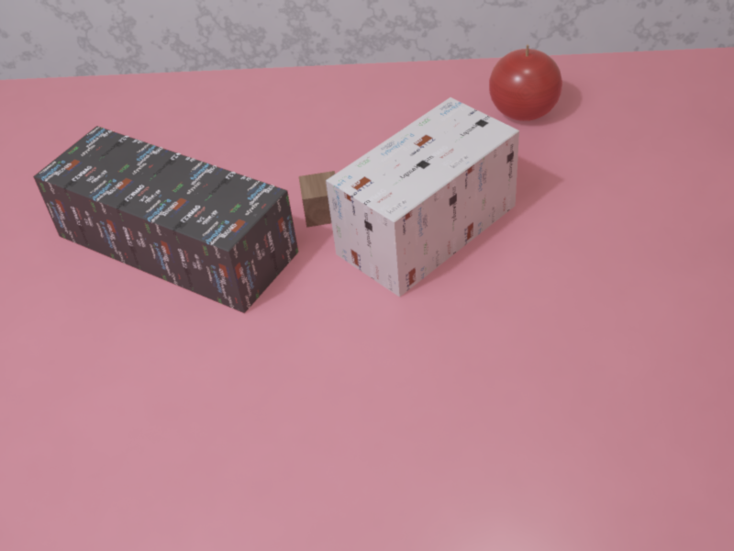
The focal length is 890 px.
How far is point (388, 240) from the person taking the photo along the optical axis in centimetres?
63.5

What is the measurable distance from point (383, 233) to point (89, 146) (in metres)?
0.262

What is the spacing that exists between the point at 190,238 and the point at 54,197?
14.2 centimetres

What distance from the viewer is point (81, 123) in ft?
2.830

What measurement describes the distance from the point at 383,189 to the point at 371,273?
0.239 feet

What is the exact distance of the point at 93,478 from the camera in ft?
1.896

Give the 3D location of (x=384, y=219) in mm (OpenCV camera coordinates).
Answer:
(12, -39, 622)

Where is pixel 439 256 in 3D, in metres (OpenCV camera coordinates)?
(0.056, -0.014, 0.683)

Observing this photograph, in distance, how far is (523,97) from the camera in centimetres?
77.3

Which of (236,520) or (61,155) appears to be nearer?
(236,520)

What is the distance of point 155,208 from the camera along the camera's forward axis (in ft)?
2.169

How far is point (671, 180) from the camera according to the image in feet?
2.427

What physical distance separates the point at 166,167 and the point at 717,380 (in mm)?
430

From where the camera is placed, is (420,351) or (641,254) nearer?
(420,351)

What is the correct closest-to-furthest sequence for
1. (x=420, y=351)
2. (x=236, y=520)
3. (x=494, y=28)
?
(x=236, y=520) → (x=420, y=351) → (x=494, y=28)

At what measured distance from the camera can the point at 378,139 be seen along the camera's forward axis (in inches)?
31.87

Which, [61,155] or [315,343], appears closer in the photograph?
[315,343]

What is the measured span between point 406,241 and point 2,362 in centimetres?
30.8

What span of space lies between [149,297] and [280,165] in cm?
17.9

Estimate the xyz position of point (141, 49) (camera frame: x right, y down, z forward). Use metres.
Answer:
(-0.324, -0.326, 1.288)

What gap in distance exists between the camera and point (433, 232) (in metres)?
0.660

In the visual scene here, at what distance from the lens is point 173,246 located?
2.160 feet

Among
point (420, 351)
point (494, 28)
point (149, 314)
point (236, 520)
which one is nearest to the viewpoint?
point (236, 520)
